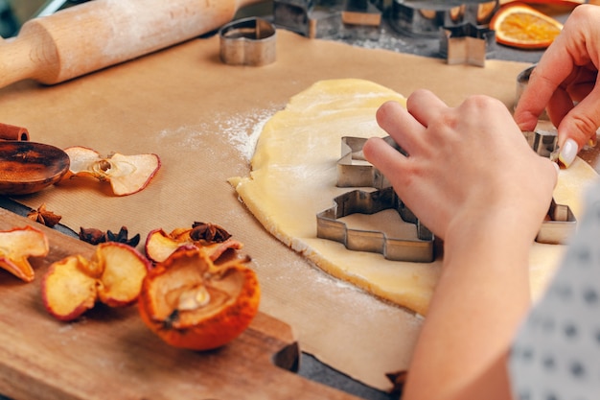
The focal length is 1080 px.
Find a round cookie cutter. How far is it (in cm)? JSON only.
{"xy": [248, 42], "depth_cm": 101.0}
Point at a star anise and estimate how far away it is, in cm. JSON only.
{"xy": [108, 236], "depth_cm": 71.5}
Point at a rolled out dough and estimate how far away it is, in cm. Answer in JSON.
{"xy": [312, 191], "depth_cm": 77.1}
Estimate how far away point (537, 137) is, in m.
0.798
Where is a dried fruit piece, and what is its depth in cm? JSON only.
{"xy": [198, 299], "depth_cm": 58.5}
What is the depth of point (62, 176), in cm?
77.6
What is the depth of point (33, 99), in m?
0.939
